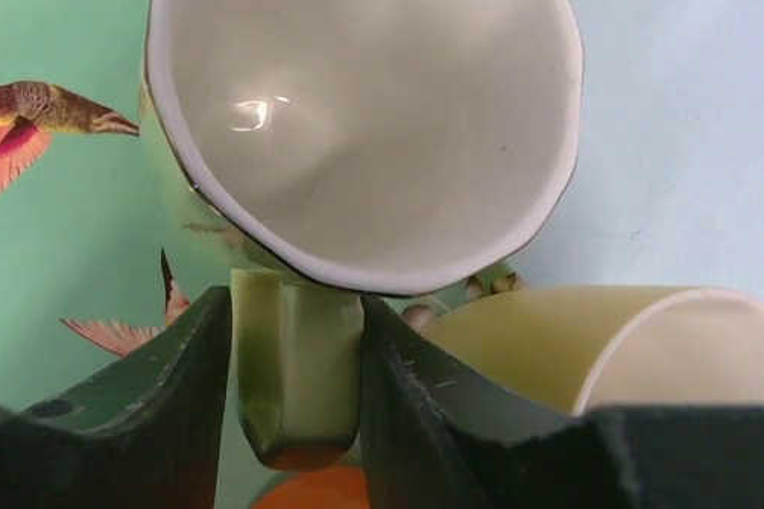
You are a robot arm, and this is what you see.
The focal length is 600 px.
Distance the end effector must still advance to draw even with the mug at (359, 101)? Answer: 5.4 centimeters
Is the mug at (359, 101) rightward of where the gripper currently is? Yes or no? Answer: yes
